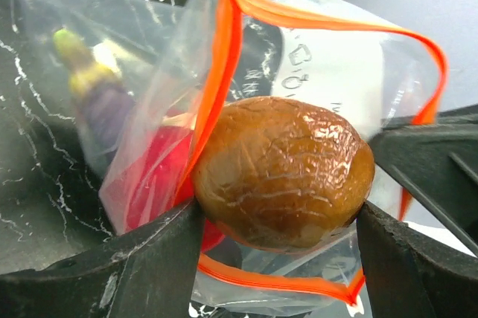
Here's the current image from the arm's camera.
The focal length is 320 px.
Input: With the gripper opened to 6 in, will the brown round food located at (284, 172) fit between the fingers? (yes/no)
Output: yes
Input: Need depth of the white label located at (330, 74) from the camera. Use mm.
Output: 127 mm
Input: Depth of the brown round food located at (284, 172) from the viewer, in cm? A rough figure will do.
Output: 11 cm
